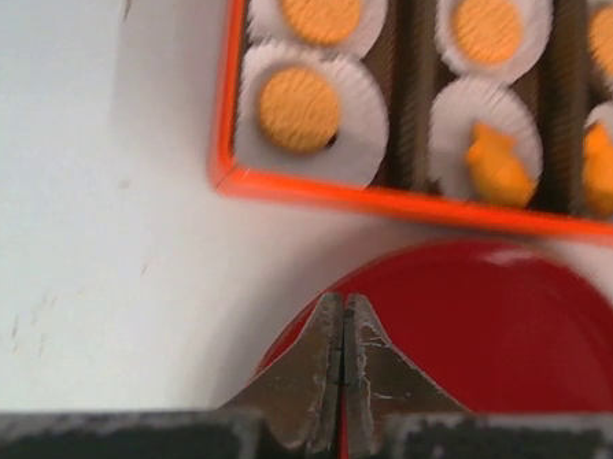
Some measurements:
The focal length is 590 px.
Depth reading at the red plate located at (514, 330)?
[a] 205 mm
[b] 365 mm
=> [b]
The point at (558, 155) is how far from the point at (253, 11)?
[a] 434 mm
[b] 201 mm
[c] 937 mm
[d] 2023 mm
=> [b]
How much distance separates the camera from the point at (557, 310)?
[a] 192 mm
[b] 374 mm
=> [b]
